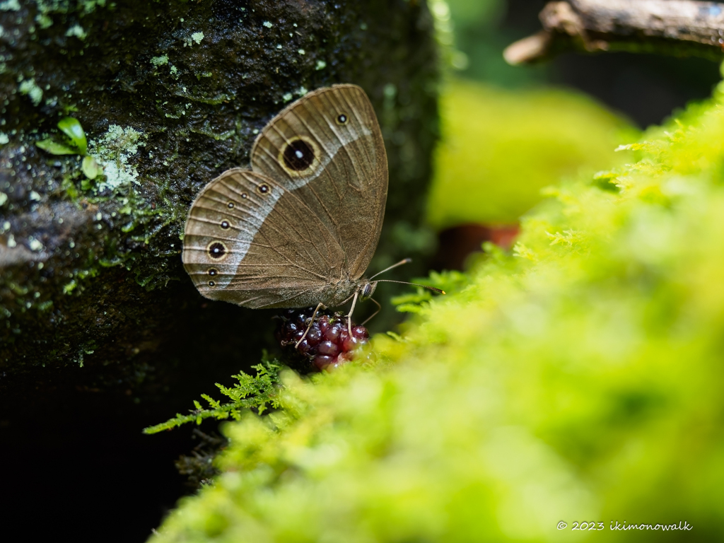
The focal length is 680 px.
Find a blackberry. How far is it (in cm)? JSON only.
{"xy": [319, 338], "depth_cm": 9.2}
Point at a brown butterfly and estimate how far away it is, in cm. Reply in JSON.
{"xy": [296, 208], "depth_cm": 9.9}
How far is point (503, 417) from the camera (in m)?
0.058
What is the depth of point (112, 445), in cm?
11.5
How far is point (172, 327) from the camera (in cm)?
10.4
